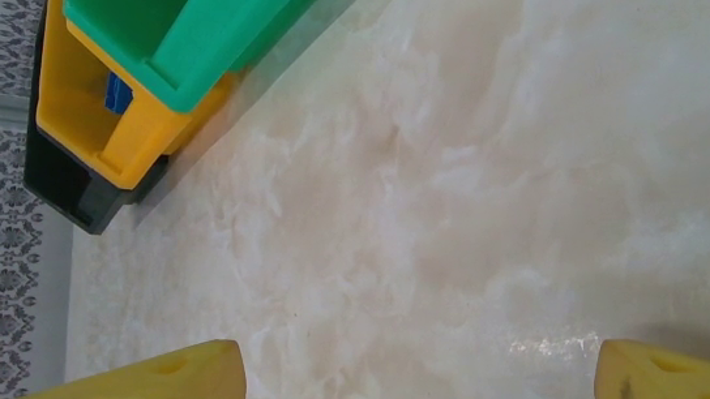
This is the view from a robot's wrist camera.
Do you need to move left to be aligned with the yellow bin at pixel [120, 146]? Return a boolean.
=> True
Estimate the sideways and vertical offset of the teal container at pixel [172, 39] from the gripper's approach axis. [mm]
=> 106mm to the left, 28mm up.
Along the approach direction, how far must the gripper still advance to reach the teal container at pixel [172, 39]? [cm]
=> 15.5cm.
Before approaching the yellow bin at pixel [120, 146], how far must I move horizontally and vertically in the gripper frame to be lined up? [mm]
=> 177mm to the left, 46mm down.
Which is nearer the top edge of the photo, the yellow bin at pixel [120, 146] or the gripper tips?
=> The yellow bin at pixel [120, 146].
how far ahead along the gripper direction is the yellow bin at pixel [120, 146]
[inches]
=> 8.3in.
